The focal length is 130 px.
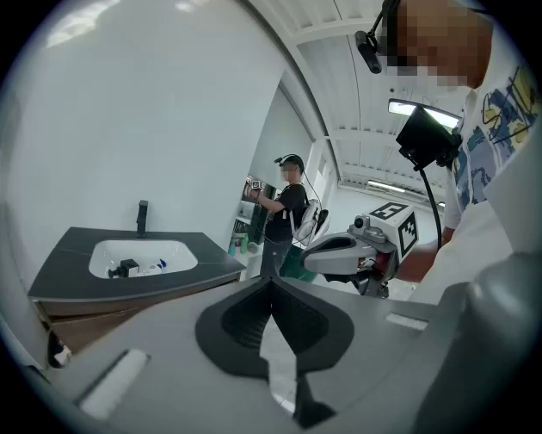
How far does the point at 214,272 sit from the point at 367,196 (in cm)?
497.5

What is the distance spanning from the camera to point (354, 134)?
6.640 ft

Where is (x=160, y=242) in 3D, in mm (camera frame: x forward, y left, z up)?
(555, 578, -134)

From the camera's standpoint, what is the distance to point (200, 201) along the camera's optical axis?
79.8 centimetres

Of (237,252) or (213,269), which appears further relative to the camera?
(237,252)

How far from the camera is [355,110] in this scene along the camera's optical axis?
1540mm

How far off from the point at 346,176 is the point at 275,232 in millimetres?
4212

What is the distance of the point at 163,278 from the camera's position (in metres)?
0.34

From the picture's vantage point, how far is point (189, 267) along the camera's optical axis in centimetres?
50.4

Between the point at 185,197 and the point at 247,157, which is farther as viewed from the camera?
the point at 247,157

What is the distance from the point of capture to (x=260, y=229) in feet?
6.28

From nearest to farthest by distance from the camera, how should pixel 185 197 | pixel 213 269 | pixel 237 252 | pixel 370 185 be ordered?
pixel 213 269
pixel 185 197
pixel 237 252
pixel 370 185

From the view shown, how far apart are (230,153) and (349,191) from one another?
4537mm

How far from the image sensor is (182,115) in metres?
0.54

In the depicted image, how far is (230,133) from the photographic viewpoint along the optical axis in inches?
32.14

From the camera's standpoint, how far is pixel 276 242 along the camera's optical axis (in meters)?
1.08

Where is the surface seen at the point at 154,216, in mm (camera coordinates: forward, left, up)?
(587, 654, 1)

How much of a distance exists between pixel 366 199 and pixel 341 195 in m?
0.91

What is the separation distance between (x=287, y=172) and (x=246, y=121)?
1.847ft

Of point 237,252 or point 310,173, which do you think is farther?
point 310,173

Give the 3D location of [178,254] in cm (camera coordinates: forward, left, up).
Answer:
(58.9, 48.8, -19.9)

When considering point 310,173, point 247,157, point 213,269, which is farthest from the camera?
point 310,173

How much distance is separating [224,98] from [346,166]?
4.11m
